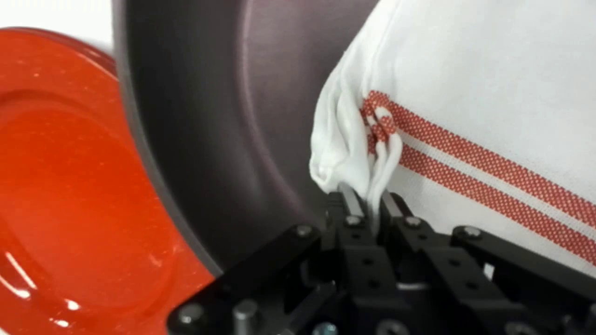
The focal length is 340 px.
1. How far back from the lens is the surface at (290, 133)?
about 20.2 cm
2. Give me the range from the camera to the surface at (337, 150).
about 16.3 cm
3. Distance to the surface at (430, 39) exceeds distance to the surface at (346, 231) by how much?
about 4.1 cm
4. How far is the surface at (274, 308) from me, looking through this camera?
about 9.9 cm
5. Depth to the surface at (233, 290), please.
about 9.1 cm
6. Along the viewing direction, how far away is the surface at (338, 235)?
about 12.1 cm
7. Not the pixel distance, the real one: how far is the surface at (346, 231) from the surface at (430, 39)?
about 10.5 cm
